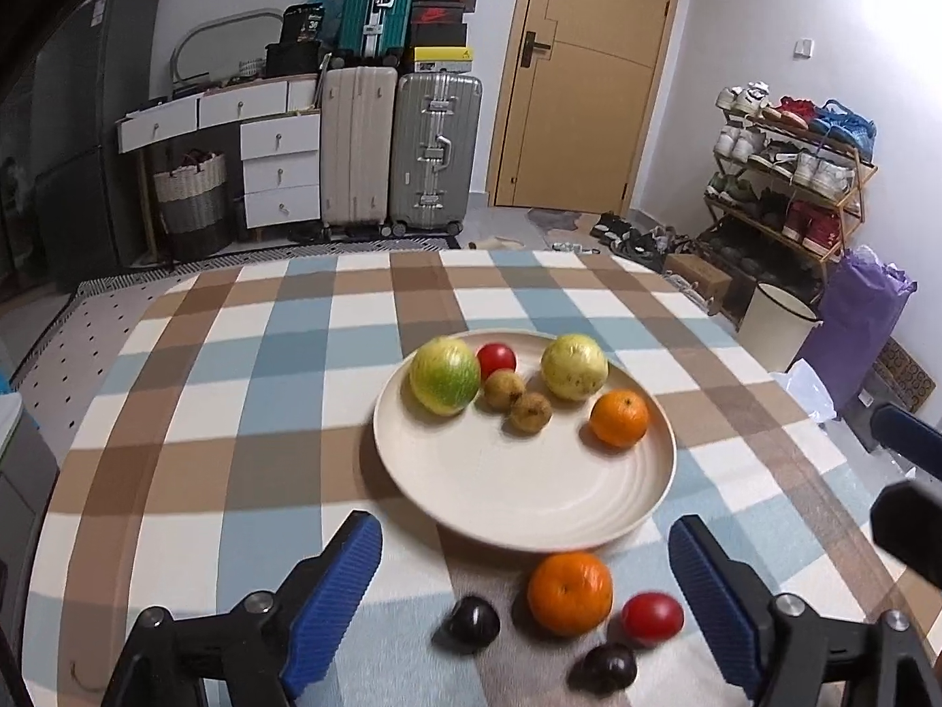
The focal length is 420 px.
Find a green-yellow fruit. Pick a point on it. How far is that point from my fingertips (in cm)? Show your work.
Where the fingertips would meet: at (524, 511), depth ≈ 13.1 cm
Green-yellow fruit: at (445, 375), depth ≈ 26.0 cm
Ahead = object depth - fingertip depth = 26.0 - 13.1 = 12.9 cm
Right of the fingertips ≈ -5.0 cm
Down from the fingertips ≈ -5.2 cm
Straight-line distance = sqrt(ahead^2 + right^2 + down^2) = sqrt(12.9^2 + (-5.0)^2 + (-5.2)^2) = 14.8 cm
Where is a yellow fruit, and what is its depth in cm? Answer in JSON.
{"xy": [574, 368], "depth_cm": 29.0}
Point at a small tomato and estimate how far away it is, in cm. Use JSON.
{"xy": [496, 359], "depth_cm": 30.2}
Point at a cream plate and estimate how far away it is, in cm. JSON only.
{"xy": [530, 494], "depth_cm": 24.9}
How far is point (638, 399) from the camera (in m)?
0.283
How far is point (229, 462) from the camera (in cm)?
22.3
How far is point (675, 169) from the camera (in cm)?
204.7
